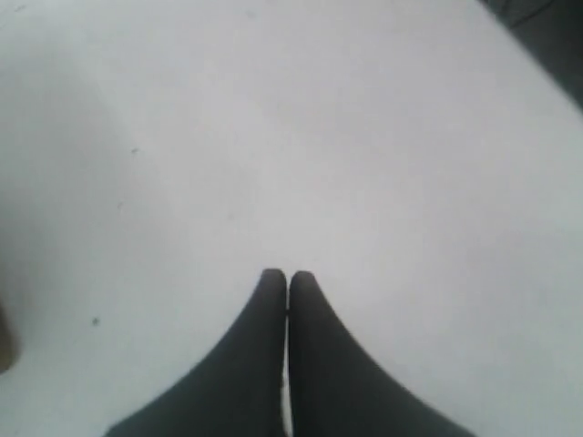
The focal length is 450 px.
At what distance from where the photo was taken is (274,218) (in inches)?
10.19

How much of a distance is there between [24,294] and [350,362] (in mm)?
247

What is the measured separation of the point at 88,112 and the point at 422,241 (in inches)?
8.77

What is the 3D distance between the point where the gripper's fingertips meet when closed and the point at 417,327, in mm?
134

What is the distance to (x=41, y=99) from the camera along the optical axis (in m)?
0.30

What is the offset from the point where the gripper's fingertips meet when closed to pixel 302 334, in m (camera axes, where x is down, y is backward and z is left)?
(-0.005, 0.029, -0.003)

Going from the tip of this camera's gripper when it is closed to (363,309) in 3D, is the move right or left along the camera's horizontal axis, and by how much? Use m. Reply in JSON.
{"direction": "right", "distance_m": 0.039}

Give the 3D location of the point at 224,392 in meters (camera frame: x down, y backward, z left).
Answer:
(0.029, -0.069, 0.010)

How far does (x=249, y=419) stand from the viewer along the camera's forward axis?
0.201 ft

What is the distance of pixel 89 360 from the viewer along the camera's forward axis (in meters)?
0.25

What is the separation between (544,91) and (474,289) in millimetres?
126

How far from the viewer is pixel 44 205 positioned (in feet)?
0.91

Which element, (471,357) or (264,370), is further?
(471,357)

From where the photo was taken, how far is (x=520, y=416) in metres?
0.21

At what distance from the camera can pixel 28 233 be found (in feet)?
0.90

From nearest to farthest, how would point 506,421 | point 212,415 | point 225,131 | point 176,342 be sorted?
1. point 212,415
2. point 506,421
3. point 176,342
4. point 225,131

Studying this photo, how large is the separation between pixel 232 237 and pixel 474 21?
0.20 metres

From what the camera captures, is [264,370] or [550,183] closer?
[264,370]

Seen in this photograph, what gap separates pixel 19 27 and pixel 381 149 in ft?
0.87

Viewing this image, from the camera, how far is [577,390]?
0.22 metres

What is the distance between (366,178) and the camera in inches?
10.24

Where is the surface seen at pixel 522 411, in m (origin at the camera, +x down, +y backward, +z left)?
(0.100, -0.216, -0.110)

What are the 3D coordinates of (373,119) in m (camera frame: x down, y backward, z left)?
(-0.049, -0.271, -0.050)

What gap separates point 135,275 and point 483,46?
0.25m

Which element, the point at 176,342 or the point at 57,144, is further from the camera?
the point at 57,144

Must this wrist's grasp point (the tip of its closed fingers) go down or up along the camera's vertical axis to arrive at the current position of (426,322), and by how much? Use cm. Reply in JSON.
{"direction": "down", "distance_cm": 3.1}

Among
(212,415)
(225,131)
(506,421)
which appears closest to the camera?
(212,415)
